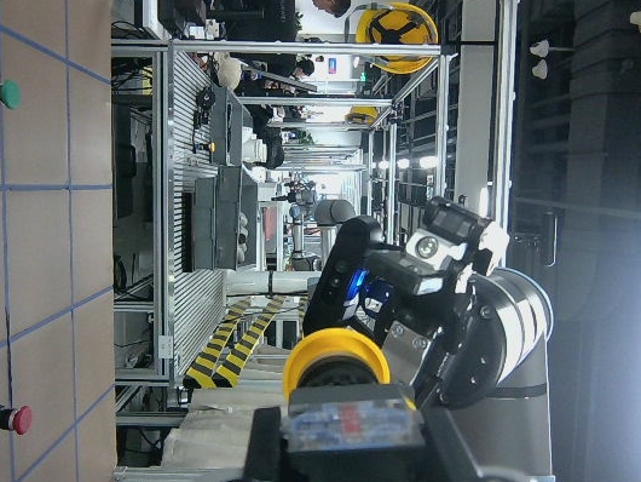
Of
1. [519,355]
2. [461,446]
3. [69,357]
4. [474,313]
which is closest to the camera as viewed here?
[461,446]

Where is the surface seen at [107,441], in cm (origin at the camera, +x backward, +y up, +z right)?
(-129.8, -46.8, -49.8)

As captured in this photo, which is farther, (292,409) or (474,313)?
(474,313)

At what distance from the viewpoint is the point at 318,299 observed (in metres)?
0.37

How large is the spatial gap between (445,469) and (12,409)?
826mm

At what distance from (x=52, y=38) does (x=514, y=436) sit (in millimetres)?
980

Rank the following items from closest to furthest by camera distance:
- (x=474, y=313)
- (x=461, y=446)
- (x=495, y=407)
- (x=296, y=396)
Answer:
(x=461, y=446), (x=296, y=396), (x=474, y=313), (x=495, y=407)

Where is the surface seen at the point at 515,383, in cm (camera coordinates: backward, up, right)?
(-41.7, -10.5, 14.3)

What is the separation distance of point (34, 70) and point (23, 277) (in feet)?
1.14

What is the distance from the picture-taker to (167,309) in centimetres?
168.2

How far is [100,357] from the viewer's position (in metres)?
1.25

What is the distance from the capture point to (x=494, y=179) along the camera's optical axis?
117.7cm

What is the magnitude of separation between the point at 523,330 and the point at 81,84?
102.0 centimetres

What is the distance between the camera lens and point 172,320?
5.585ft

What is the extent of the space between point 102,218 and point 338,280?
1.02 meters

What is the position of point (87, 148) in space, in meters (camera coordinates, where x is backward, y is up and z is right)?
(-1.148, 0.192, -0.482)

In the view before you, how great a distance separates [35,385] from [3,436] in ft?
0.36

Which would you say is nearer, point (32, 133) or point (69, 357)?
point (32, 133)

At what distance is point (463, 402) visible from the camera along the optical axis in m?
0.33

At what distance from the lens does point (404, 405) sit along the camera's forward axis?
5.84 inches

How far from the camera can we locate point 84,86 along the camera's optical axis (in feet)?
3.68

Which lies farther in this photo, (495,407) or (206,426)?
(206,426)

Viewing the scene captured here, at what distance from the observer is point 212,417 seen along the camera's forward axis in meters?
1.95
